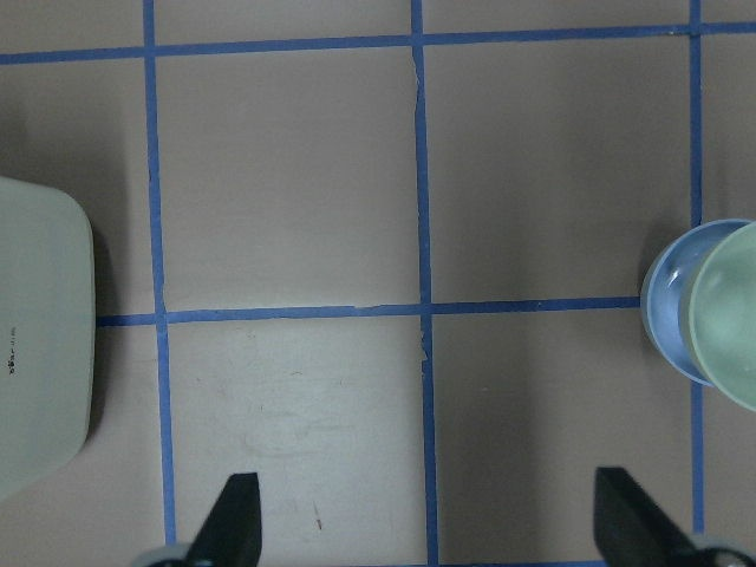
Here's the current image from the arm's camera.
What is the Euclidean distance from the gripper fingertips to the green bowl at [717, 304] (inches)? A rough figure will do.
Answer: The green bowl at [717, 304] is 16 inches away.
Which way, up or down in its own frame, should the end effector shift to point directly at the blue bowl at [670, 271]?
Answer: In the tool frame, pointing straight at the blue bowl at [670, 271] requires the gripper to move up.
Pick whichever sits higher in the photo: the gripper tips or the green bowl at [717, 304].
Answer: The green bowl at [717, 304] is higher in the photo.
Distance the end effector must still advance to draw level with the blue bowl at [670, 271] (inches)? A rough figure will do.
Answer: 11 inches or so.
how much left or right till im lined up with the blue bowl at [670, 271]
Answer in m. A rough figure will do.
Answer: 0.22 meters right to line up with the blue bowl at [670, 271].
